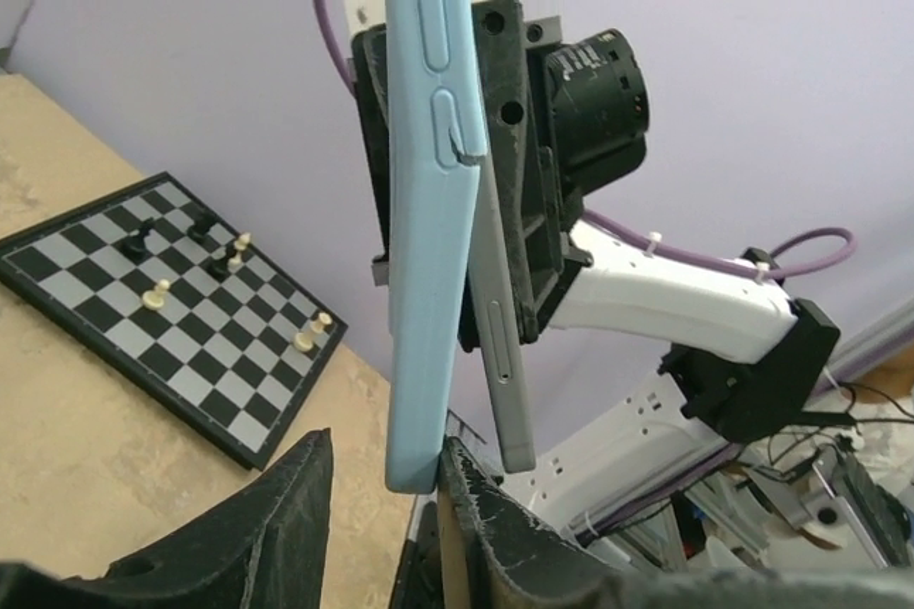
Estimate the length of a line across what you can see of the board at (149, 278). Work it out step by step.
Real size ~ 31.2 cm
Endpoints: (65, 214), (305, 396)
Apparent size = sqrt((305 - 65)**2 + (396 - 214)**2) = 301 px
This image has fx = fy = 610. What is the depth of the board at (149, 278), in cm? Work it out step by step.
Depth = focal length * real size / apparent size = 610 * 31.2 / 301 = 63.2 cm
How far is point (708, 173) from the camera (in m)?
0.706
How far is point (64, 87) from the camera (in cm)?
78.0
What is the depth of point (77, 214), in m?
0.629
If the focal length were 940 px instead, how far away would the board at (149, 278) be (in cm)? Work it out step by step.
Depth = focal length * real size / apparent size = 940 * 31.2 / 301 = 97.4 cm
